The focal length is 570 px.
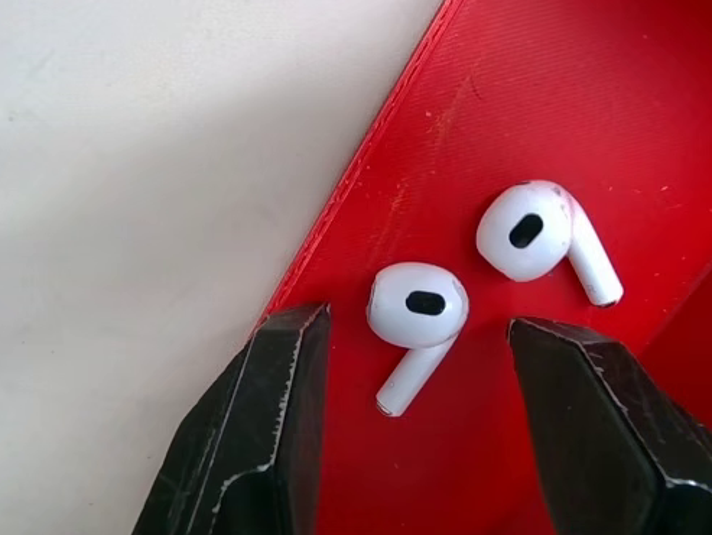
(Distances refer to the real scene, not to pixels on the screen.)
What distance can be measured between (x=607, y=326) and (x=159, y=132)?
3.56 inches

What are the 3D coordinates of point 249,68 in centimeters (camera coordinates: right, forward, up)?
(-1.7, 9.4, 3.2)

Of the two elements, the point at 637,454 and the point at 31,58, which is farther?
the point at 31,58

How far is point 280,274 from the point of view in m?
0.101

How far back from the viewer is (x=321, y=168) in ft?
0.318

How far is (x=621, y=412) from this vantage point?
6.7cm

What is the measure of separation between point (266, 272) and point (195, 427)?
3.7 cm

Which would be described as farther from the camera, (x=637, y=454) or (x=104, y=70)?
(x=104, y=70)

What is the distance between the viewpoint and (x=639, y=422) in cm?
6.5

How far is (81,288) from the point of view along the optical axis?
100 mm

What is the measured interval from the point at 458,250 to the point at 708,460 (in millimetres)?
54

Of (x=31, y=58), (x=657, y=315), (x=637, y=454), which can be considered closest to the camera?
(x=637, y=454)

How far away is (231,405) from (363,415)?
0.045 meters

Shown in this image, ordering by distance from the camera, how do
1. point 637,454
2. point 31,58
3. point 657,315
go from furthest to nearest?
point 657,315, point 31,58, point 637,454

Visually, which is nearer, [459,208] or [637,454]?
[637,454]

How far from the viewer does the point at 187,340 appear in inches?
4.06

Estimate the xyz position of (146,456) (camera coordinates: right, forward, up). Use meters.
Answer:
(-0.040, 0.109, -0.036)

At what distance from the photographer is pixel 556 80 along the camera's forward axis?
0.097 m

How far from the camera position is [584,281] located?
0.343 feet

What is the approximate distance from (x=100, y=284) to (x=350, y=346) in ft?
0.149

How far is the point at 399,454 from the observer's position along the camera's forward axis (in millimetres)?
111

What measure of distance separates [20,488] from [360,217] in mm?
83

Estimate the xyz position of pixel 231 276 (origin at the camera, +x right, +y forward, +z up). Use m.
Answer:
(-0.022, 0.101, -0.002)
